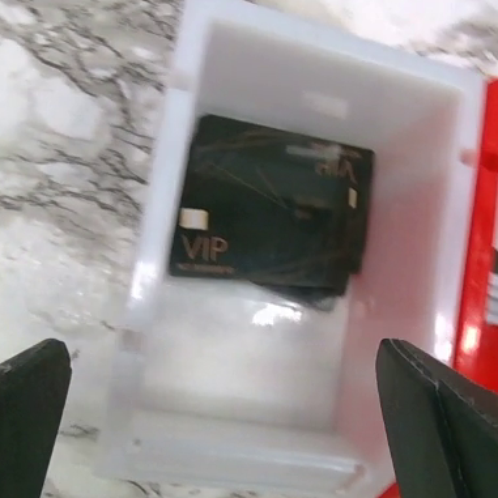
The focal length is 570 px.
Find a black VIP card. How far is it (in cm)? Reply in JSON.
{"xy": [276, 190], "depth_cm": 26.5}
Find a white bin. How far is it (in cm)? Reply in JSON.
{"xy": [245, 411], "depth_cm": 26.9}
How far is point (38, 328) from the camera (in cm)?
24.9
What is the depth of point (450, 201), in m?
0.22
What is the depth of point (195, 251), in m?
0.26
